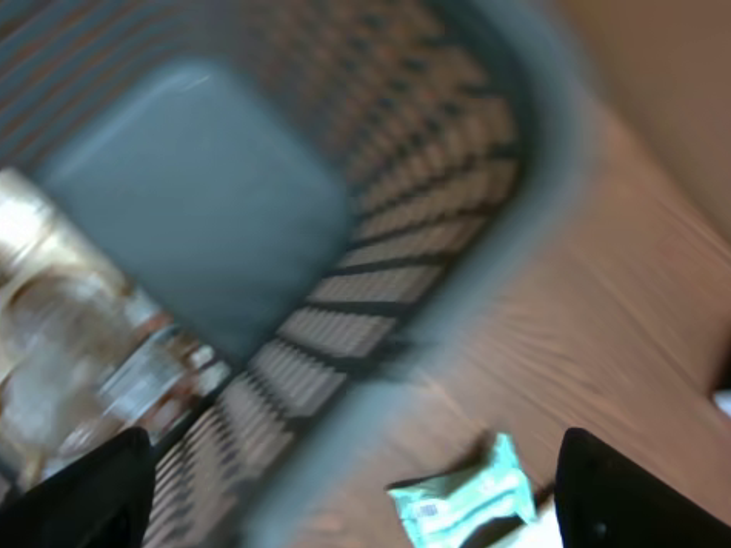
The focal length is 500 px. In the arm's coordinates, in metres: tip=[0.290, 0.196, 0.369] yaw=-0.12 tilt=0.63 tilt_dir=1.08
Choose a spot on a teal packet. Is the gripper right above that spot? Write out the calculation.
Teal packet: pixel (450, 502)
Going straight down, the gripper lands at: (245, 365)
Offset right in the image ≈ 0.187 m
Offset up in the image ≈ -0.124 m
Image right, in the arm's axes = (cos(yaw), sin(yaw)) = (cos(-0.12), sin(-0.12)) = (0.993, -0.120)
Image up, in the arm's axes = (-sin(yaw), cos(yaw)) = (0.120, 0.993)
Move = offset right * image right + offset up * image up = 0.187 * (0.993, -0.120) + (-0.124) * (0.120, 0.993) = (0.171, -0.146) m
Goal = tip + move = (0.290, 0.196) + (0.171, -0.146) = (0.461, 0.050) m
Distance to move = sqrt(0.171^2 + (-0.146)^2) = 0.225 m
Lined up (within 0.02 m)? 0.225 >= 0.02, so no
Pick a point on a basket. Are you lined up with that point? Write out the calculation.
Basket: pixel (307, 153)
Going straight down, the gripper lands at: (245, 365)
Offset right in the image ≈ 0.049 m
Offset up in the image ≈ 0.189 m
Image right, in the arm's axes = (cos(yaw), sin(yaw)) = (cos(-0.12), sin(-0.12)) = (0.993, -0.120)
Image up, in the arm's axes = (-sin(yaw), cos(yaw)) = (0.120, 0.993)
Move = offset right * image right + offset up * image up = 0.049 * (0.993, -0.120) + 0.189 * (0.120, 0.993) = (0.071, 0.182) m
Goal = tip + move = (0.290, 0.196) + (0.071, 0.182) = (0.361, 0.378) m
Distance to move = sqrt(0.071^2 + 0.182^2) = 0.195 m
Lined up (within 0.02 m)? 0.195 >= 0.02, so no
